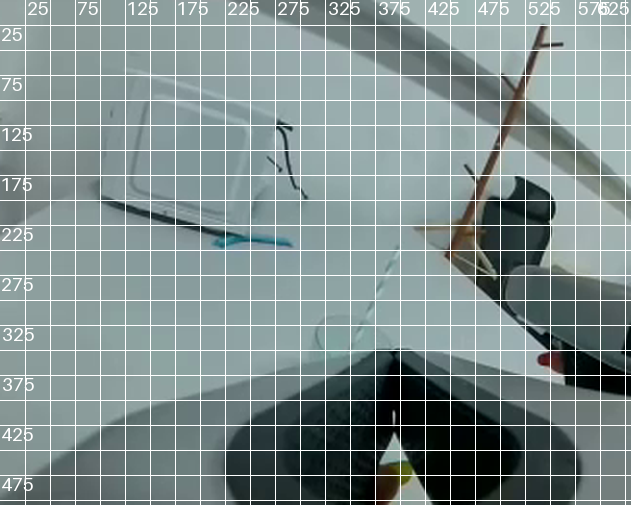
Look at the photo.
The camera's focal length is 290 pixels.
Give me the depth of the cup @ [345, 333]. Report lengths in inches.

Around 11.5 inches.

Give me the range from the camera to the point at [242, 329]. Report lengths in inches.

Its depth is about 15.1 inches.

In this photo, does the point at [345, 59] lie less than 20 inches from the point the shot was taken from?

no

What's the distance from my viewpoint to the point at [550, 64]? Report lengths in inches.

Roughly 33.2 inches from the viewpoint.

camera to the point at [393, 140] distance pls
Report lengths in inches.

Looks like 42.5 inches.

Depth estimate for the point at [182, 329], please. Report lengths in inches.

The camera is 13.8 inches from the point at [182, 329].

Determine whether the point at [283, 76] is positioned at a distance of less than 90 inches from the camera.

yes

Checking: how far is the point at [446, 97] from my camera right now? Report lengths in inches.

It's 39.9 inches away.

